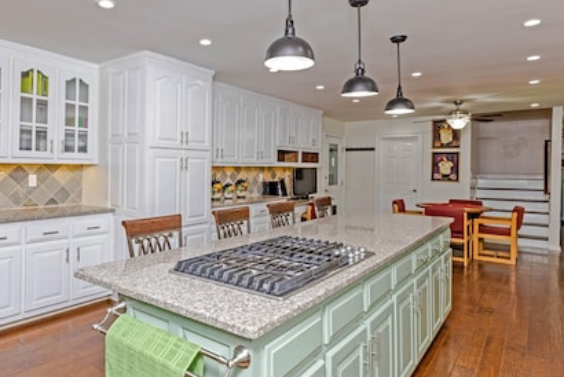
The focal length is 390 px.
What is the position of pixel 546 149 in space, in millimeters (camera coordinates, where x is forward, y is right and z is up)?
(8542, 5228, 815)

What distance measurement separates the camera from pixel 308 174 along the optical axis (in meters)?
7.01

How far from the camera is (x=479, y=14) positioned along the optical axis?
2.84 metres

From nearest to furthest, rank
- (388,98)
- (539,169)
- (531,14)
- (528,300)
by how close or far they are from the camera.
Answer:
(531,14)
(528,300)
(388,98)
(539,169)

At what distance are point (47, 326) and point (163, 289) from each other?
2.45 m

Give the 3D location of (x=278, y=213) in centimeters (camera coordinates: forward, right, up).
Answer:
(338, -5, -21)

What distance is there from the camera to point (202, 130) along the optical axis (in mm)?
4085

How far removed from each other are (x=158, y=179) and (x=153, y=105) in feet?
2.32

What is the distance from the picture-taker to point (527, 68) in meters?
4.35

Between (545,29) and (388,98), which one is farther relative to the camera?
(388,98)

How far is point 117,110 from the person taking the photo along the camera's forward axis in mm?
3723

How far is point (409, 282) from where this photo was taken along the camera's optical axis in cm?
247

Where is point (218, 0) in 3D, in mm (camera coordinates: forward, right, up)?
(2440, -419, 1212)

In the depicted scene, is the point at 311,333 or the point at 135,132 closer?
the point at 311,333

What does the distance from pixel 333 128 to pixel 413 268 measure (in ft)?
20.4

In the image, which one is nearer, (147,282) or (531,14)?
(147,282)

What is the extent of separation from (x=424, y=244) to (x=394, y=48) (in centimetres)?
176

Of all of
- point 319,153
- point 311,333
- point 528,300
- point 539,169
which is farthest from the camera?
point 539,169

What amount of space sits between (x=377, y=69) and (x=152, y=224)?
3.06 metres

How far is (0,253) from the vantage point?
9.55ft

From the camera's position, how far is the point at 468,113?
7010 mm

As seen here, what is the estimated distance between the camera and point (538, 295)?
463 cm

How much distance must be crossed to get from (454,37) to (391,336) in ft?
8.00
